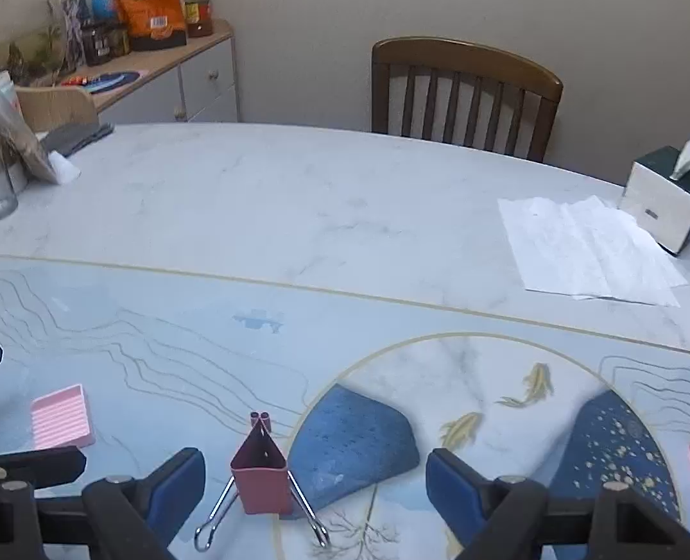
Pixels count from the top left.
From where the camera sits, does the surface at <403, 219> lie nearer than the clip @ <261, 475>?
no
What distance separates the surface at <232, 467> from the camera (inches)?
approx. 7.4 in
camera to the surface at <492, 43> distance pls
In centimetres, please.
approx. 101.7 cm
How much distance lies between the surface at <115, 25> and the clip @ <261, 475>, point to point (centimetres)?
approx. 110.5 cm
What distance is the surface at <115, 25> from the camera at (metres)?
approx. 0.906 m
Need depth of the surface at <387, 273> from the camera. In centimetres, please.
approx. 37.1 cm
